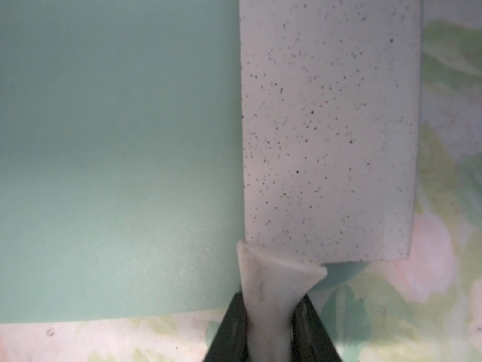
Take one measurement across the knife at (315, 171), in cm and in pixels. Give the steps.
Actual size ≈ 6.8 cm
Edge pixels: (243, 171), (416, 172)
Size in pixels = √((416 − 243)² + (172 − 171)²) = 173 px
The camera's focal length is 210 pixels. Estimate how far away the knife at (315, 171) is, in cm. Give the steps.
Depth = focal length × actual size ÷ size in pixels = 210 × 6.8 ÷ 173 = 8.3 cm
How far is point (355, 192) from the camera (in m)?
0.083
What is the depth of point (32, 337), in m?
0.111
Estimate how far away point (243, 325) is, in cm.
7.7
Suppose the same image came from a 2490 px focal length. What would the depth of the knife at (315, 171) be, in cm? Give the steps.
Depth = focal length × actual size ÷ size in pixels = 2490 × 6.8 ÷ 173 = 97.9 cm
